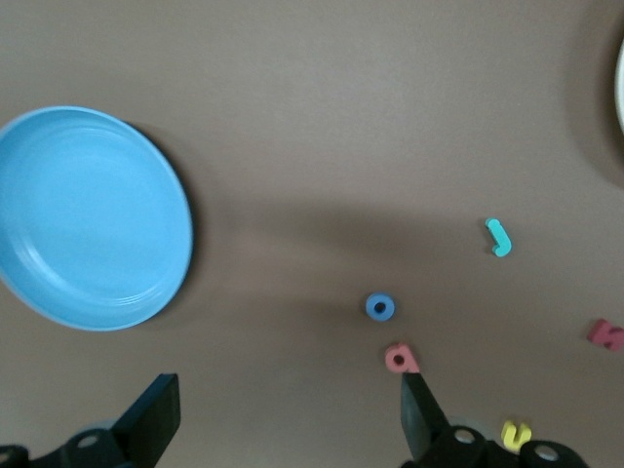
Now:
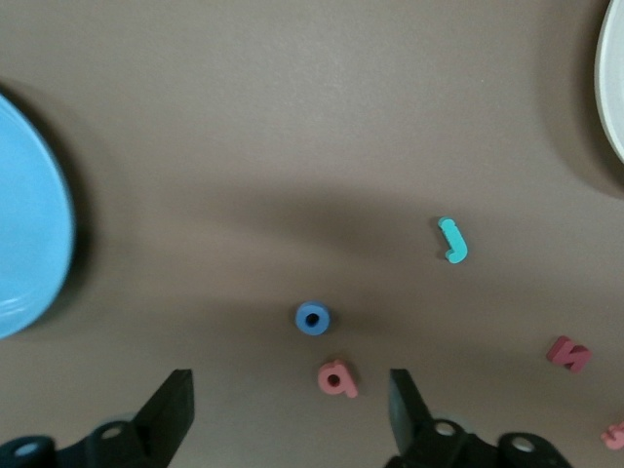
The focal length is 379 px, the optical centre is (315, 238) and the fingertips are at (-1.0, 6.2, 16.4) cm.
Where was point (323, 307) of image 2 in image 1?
[389, 296]
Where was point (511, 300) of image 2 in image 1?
[552, 287]
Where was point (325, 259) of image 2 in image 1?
[390, 257]
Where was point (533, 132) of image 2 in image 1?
[565, 143]
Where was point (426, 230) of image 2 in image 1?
[475, 229]
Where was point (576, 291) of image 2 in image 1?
[611, 278]
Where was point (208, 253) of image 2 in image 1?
[293, 254]
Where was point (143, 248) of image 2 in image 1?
[242, 251]
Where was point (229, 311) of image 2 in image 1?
[310, 302]
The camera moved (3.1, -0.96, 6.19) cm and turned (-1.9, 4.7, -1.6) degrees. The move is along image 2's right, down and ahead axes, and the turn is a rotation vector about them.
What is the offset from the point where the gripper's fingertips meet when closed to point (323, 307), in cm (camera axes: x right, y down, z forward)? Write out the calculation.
Match in image 1: (389, 296)
Lens distortion: small
Without the rotation = (389, 296) rotated by (1.9, -4.7, 1.6) degrees = (355, 284)
Shift in x = 355 - 323 = 32 px
Pixels from centre = 355 - 315 = 40 px
Depth = (focal length * move right - pixels from centre * move ahead) / shift = (379 * 3.1 - 40 * 6.19) / 32 = (1174.9 - 247.6) / 32 = 927.3 / 32 = 29.0 cm
Right of the camera = (x - centre x) * depth / focal length = (323 - 315) * 29.0 / 379 = 0.6 cm
Down from the camera = (y - centre y) * depth / focal length = (307 - 238) * 29.0 / 379 = 5.3 cm
Offset = (right, down, depth) - fingertips = (0.6, 5.3, 29.0) - (-1.0, 6.2, 16.4) = (1.6, -0.9, 12.6) cm
Between the fingers? no
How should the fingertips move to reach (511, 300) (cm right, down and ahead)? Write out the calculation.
Match in image 1: (552, 287)
Lens distortion: small
Without the rotation = (552, 287) rotated by (1.9, -4.7, 1.6) degrees = (509, 278)
Shift in y = 278 - 300 = -22 px
Pixels from centre = 278 - 238 = 40 px
Depth = (focal length * move down - pixels from centre * move ahead) / shift = (379 * (-0.96) - 40 * 6.19) / (-22) = (-363.84 - 247.6) / (-22) = -611.44 / (-22) = 27.8 cm
Right of the camera = (x - centre x) * depth / focal length = (511 - 315) * 27.8 / 379 = 14.4 cm
Down from the camera = (y - centre y) * depth / focal length = (300 - 238) * 27.8 / 379 = 4.5 cm
Offset = (right, down, depth) - fingertips = (14.4, 4.5, 27.8) - (-1.0, 6.2, 16.4) = (15.4, -1.7, 11.4) cm
Between the fingers? no
